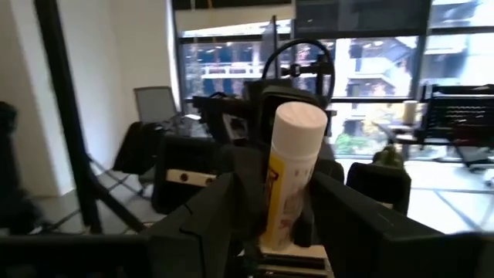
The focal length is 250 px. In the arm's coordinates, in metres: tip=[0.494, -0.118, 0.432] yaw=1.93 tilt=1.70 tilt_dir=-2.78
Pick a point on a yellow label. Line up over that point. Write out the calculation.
Yellow label: at (276, 165)
Spot straight below the gripper: (273, 228)
Error right in the image ≈ -0.001 m
Error up in the image ≈ -0.010 m (measured in the arm's xy plane; from this camera angle, the point appears above the landing spot)
Image right, in the arm's axes = (cos(yaw), sin(yaw)) = (cos(1.93), sin(1.93)) = (-0.352, 0.936)
Image up, in the arm's axes = (-sin(yaw), cos(yaw)) = (-0.936, -0.352)
Move = error right * image right + error up * image up = -0.001 * (-0.352, 0.936) + (-0.010) * (-0.936, -0.352) = (0.010, 0.003) m
Goal = tip + move = (0.494, -0.118) + (0.010, 0.003) = (0.504, -0.115) m
Distance to move = sqrt(0.010^2 + 0.003^2) = 0.010 m
Lined up already (within 0.02 m)? 0.010 < 0.02, so yes
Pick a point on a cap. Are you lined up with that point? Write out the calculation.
Cap: at (301, 119)
Spot straight below the gripper: (273, 228)
Error right in the image ≈ 0.006 m
Error up in the image ≈ -0.015 m (measured in the arm's xy plane; from this camera angle, the point appears above the landing spot)
Image right, in the arm's axes = (cos(yaw), sin(yaw)) = (cos(1.93), sin(1.93)) = (-0.352, 0.936)
Image up, in the arm's axes = (-sin(yaw), cos(yaw)) = (-0.936, -0.352)
Move = error right * image right + error up * image up = 0.006 * (-0.352, 0.936) + (-0.015) * (-0.936, -0.352) = (0.012, 0.011) m
Goal = tip + move = (0.494, -0.118) + (0.012, 0.011) = (0.506, -0.107) m
Distance to move = sqrt(0.012^2 + 0.011^2) = 0.016 m
Lined up (within 0.02 m)? 0.016 < 0.02, so yes
